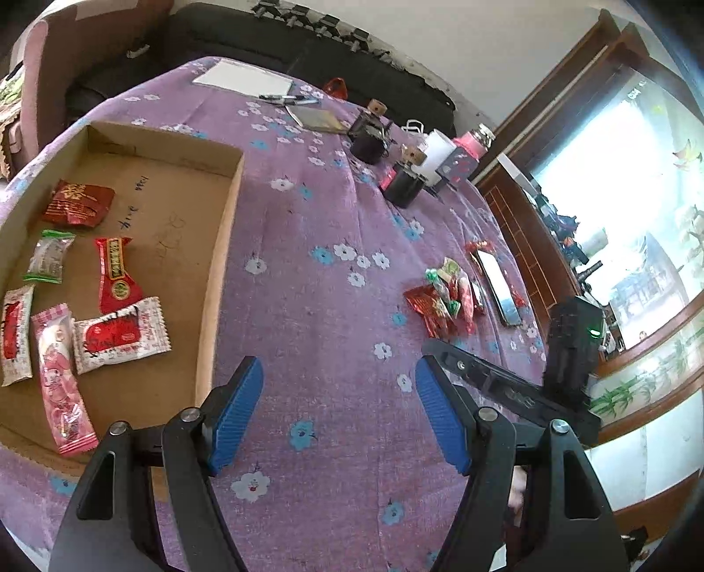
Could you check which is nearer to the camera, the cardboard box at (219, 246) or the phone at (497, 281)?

cardboard box

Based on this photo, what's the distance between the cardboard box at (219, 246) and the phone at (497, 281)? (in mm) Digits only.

473

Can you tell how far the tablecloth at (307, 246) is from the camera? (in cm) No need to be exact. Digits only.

27

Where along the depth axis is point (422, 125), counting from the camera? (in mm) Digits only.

1327

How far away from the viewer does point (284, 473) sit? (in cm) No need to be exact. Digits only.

15

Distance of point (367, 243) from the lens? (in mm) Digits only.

322

